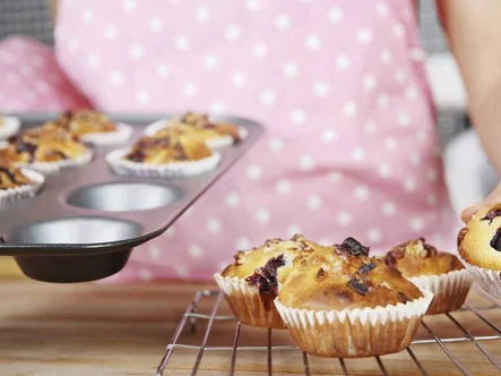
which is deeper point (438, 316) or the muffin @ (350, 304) Looks like point (438, 316).
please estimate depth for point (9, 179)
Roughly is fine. Maybe 75 cm.
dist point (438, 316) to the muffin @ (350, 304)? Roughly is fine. Around 13 cm.
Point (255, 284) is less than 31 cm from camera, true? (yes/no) No
